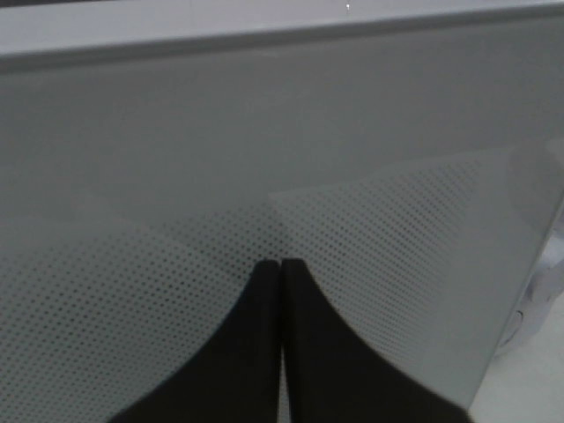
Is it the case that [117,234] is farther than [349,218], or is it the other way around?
[349,218]

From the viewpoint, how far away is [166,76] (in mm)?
96

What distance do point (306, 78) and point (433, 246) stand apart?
0.08 meters

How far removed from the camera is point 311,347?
77mm

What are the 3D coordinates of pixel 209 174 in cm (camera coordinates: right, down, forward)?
(-1.8, -0.4, 10.9)

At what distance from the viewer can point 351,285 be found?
0.467ft

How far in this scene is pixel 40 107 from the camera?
0.297 ft

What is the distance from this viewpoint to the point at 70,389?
125 millimetres

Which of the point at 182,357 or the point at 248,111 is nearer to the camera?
the point at 248,111

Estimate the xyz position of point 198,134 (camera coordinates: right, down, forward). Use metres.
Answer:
(-0.019, -0.014, 0.104)

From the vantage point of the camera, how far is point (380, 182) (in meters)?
0.13

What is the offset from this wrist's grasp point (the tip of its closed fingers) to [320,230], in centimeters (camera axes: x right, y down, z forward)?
(1.2, -2.0, 0.7)

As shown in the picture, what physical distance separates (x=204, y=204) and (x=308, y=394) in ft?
0.20

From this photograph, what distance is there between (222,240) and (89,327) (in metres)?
0.04

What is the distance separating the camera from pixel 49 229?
0.10 metres

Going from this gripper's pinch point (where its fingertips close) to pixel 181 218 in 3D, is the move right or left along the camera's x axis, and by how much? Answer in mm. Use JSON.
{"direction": "left", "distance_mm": 25}

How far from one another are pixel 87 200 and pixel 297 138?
5.3 cm

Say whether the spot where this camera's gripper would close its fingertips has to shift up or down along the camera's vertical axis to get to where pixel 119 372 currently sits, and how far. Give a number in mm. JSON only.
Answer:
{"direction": "down", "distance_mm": 21}

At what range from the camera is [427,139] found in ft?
0.41

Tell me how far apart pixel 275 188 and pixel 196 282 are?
3.5cm

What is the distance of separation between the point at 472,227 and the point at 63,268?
12.6cm

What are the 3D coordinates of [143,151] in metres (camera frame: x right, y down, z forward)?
(-0.032, -0.010, 0.101)

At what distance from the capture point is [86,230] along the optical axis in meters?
0.10

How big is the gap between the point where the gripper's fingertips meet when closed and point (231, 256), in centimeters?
1.9
